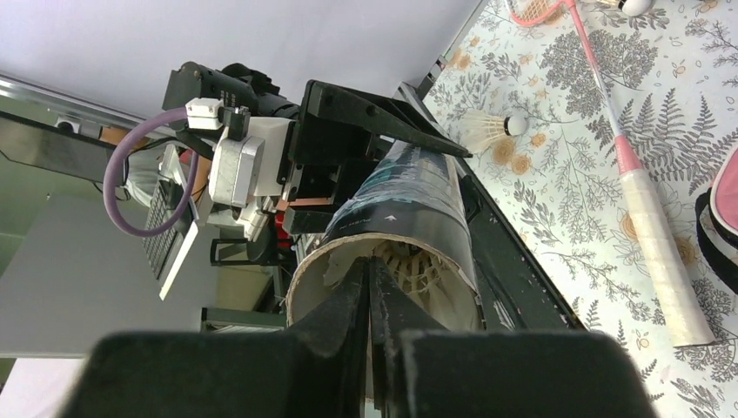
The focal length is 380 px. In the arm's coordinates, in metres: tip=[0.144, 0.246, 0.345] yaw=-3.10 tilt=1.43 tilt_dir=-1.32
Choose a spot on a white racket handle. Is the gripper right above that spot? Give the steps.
White racket handle: pixel (690, 331)
Spot straight below the gripper: (689, 325)
Error right in the image ~ -0.001 m
Error up in the image ~ -0.005 m
Image right, in the arm's axes = (cos(yaw), sin(yaw)) = (cos(-3.10), sin(-3.10)) = (-0.999, -0.042)
Image up, in the arm's axes = (-sin(yaw), cos(yaw)) = (0.042, -0.999)
Move = error right * image right + error up * image up = -0.001 * (-0.999, -0.042) + (-0.005) * (0.042, -0.999) = (0.001, 0.005) m
New position = tip + move = (0.144, 0.246) + (0.001, 0.005) = (0.145, 0.251) m
Length of the move = sqrt(0.001**2 + 0.005**2) = 0.005 m
Lined up (within 0.02 m)? 0.005 < 0.02, so yes
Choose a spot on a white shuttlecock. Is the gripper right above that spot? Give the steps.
White shuttlecock: pixel (487, 128)
Spot straight below the gripper: (689, 325)
Error right in the image ~ -0.148 m
Error up in the image ~ 0.290 m
Image right, in the arm's axes = (cos(yaw), sin(yaw)) = (cos(-3.10), sin(-3.10)) = (-0.999, -0.042)
Image up, in the arm's axes = (-sin(yaw), cos(yaw)) = (0.042, -0.999)
Move = error right * image right + error up * image up = -0.148 * (-0.999, -0.042) + 0.290 * (0.042, -0.999) = (0.160, -0.283) m
New position = tip + move = (0.144, 0.246) + (0.160, -0.283) = (0.304, -0.037) m
Length of the move = sqrt(0.160**2 + (-0.283)**2) = 0.325 m
Lined up (within 0.02 m)? 0.325 >= 0.02, so no
